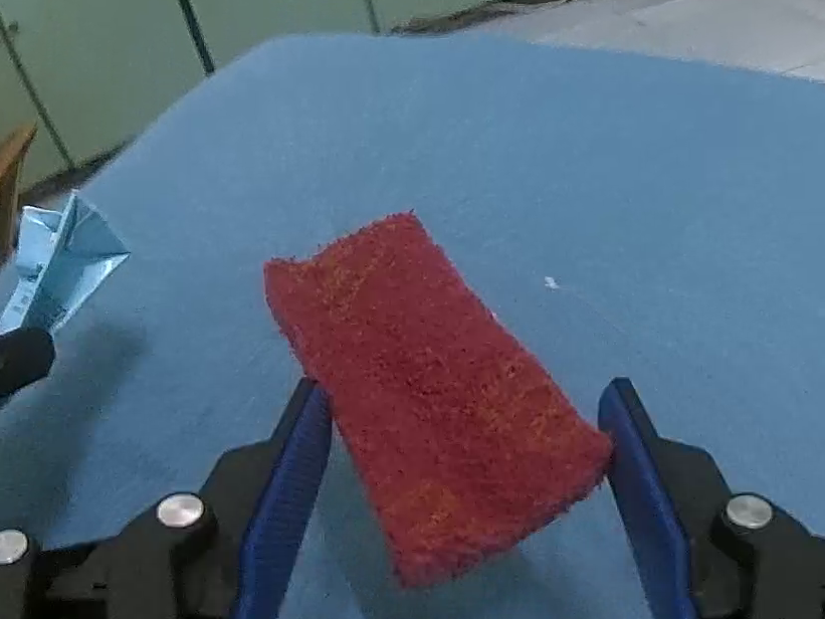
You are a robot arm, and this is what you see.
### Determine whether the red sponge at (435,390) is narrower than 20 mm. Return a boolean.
False

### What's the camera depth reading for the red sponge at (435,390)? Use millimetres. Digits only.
122

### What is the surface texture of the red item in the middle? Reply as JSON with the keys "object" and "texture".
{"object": "red item", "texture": "fuzzy"}

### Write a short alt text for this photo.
A red rectangular item sits between two blue-padded jaws over a blue surface.

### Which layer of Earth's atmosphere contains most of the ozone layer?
The stratosphere

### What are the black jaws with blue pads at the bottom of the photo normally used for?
Gripping and holding objects

